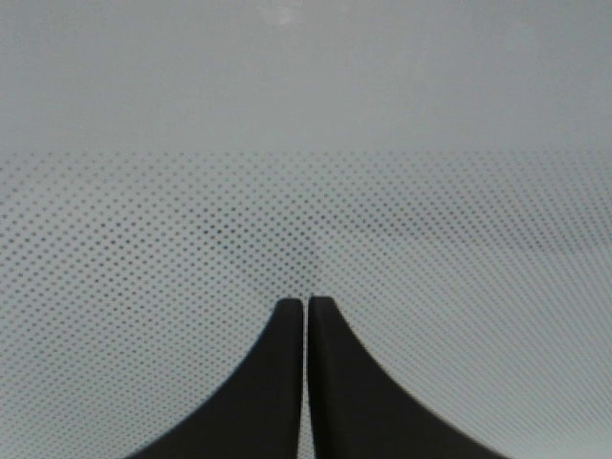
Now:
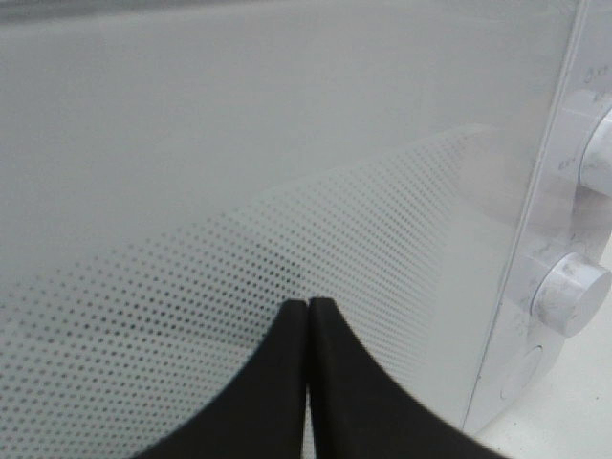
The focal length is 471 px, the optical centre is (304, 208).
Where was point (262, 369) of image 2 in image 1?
on the gripper
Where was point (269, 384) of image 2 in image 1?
on the gripper
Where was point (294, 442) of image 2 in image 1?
on the gripper
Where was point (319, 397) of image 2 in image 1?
on the gripper
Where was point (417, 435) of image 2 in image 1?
on the gripper
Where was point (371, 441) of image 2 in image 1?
on the gripper
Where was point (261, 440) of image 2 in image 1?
on the gripper
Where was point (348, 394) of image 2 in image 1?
on the gripper
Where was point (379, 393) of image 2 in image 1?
on the gripper
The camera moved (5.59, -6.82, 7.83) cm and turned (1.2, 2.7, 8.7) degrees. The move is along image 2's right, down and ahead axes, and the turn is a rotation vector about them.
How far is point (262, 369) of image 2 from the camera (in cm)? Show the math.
Same point in image 1: it moves with the camera, so can't triangulate
Depth by eye ≈ 8.3 cm
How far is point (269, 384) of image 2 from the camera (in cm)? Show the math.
Same point in image 1: it moves with the camera, so can't triangulate
Depth by eye ≈ 7.8 cm
